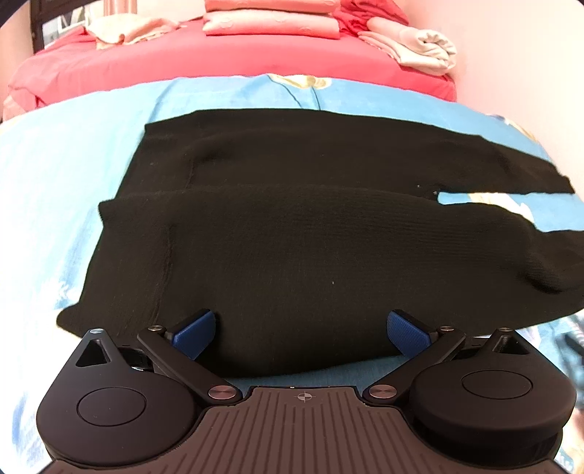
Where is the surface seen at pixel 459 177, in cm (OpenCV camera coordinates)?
(18.8, -7.9, 27.4)

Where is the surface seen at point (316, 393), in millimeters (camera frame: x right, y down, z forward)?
(4, 38, 62)

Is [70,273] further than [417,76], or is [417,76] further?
[417,76]

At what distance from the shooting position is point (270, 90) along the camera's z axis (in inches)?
13.93

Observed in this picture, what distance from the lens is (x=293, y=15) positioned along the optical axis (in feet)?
2.303

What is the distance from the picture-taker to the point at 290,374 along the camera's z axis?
14.0cm

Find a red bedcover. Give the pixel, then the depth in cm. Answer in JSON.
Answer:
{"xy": [219, 62], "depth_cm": 66.8}

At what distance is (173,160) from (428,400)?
26.3cm

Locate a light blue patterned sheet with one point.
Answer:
(47, 204)

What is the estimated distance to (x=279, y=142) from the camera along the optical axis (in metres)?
0.256

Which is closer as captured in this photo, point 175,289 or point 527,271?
point 175,289

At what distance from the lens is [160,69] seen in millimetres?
626

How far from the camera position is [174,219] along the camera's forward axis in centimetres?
16.4

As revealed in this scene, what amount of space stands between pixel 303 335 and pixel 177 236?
10.1 cm

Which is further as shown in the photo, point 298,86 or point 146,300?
point 298,86

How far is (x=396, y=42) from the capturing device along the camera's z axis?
774 mm

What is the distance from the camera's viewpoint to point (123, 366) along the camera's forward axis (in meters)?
0.063

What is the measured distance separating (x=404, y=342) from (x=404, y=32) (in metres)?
1.092

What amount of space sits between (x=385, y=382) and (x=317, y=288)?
98 mm
